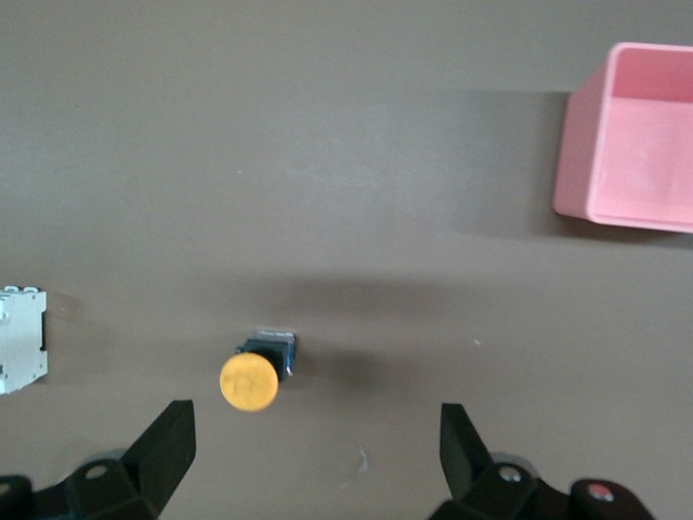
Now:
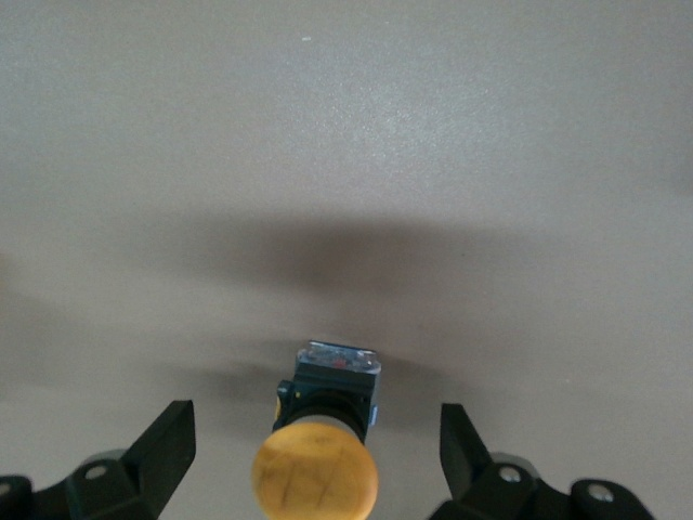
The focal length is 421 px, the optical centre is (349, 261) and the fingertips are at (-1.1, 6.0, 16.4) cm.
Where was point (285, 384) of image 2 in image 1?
[239, 348]
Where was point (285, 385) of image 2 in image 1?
[239, 348]
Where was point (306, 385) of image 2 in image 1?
[250, 347]
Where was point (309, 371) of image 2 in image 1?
[253, 341]
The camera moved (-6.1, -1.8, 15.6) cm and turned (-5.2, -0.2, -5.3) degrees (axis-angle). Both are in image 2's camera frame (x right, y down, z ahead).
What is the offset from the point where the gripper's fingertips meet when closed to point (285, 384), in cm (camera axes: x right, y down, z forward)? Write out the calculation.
Same point in image 1: (239, 348)
Lens distortion: small
Corrected for the turn = (239, 348) rotated by (5.2, 0.2, 5.3) degrees = (236, 299)
Parallax in y = 299 - 384 = -85 px
Pixels from centre = 299 - 261 = 38 px
Depth = (focal length · move down - pixels from centre · move ahead) / parallax = (421 · (-1.8) - 38 · 15.6) / (-85) = (-757.8 - 592.8) / (-85) = -1350.6 / (-85) = 15.9 cm
Right of the camera = (x - centre x) · depth / focal length = (285 - 349) · 15.9 / 421 = -2.4 cm
Down from the camera = (y - centre y) · depth / focal length = (384 - 261) · 15.9 / 421 = 4.6 cm
Offset = (right, down, depth) - fingertips = (-2.4, 4.6, 15.9) - (-1.1, 6.0, 16.4) = (-1.3, -1.4, -0.5) cm
Between the fingers? maybe
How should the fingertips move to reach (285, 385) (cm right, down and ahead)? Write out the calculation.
Same point in image 1: (239, 348)
Lens distortion: small
Corrected for the turn = (239, 348) rotated by (5.2, 0.2, 5.3) degrees = (236, 299)
Parallax in y = 299 - 385 = -86 px
Pixels from centre = 299 - 261 = 38 px
Depth = (focal length · move down - pixels from centre · move ahead) / parallax = (421 · (-1.8) - 38 · 15.6) / (-86) = (-757.8 - 592.8) / (-86) = -1350.6 / (-86) = 15.7 cm
Right of the camera = (x - centre x) · depth / focal length = (285 - 349) · 15.7 / 421 = -2.4 cm
Down from the camera = (y - centre y) · depth / focal length = (385 - 261) · 15.7 / 421 = 4.6 cm
Offset = (right, down, depth) - fingertips = (-2.4, 4.6, 15.7) - (-1.1, 6.0, 16.4) = (-1.3, -1.4, -0.7) cm
Between the fingers? maybe
